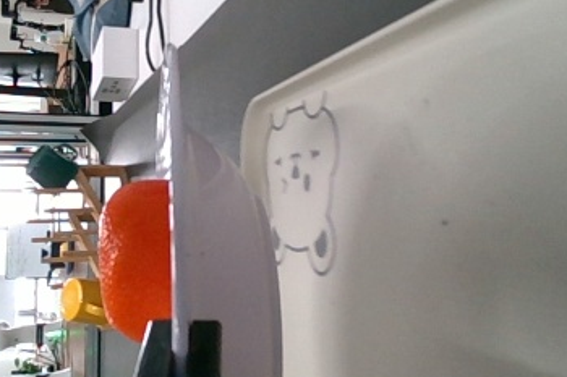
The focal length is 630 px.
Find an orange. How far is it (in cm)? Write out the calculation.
Position in the image: (135, 264)
Edge pixels: (135, 182), (135, 340)
Size in the image = 340 - 182 = 158 px
Actual size ≈ 6.0 cm
Distance from the camera = focal length × actual size / size in the image = 630 × 6.0 / 158 = 23.9 cm
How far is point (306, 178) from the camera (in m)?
0.367
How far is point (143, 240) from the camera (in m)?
0.226
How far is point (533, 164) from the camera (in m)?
0.197
